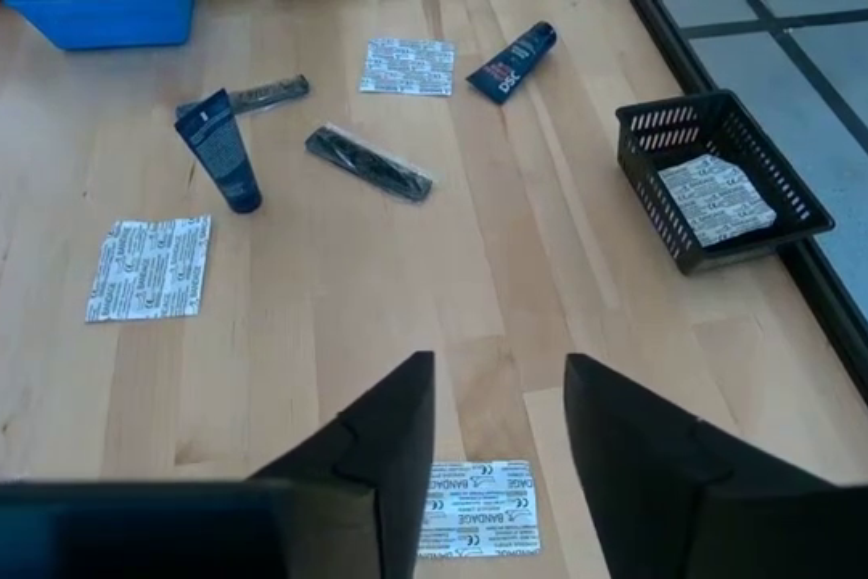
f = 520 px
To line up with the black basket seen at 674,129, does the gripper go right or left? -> Right
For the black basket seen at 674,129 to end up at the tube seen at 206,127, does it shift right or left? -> Left
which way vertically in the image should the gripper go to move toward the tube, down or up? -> Up
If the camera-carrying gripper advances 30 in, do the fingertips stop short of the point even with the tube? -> Nope
